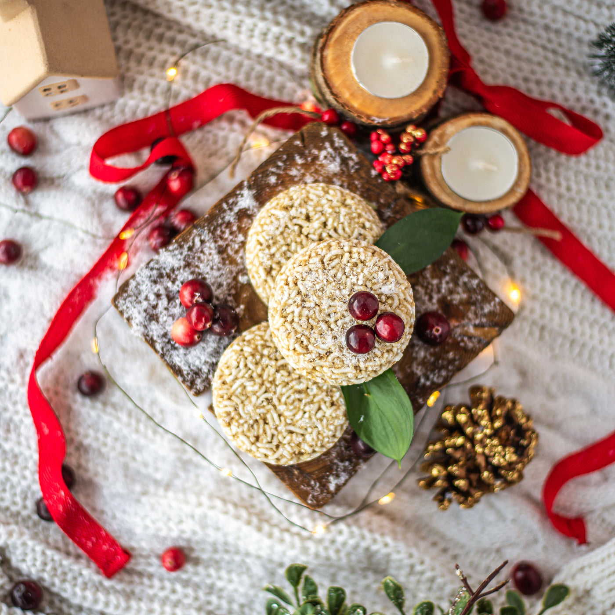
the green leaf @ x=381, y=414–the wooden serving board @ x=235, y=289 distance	98 millimeters.
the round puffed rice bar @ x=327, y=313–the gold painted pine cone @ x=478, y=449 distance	131 millimeters.
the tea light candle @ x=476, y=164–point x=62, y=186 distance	241 millimeters.
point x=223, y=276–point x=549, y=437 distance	215 millimeters.
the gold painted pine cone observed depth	435 millimeters.
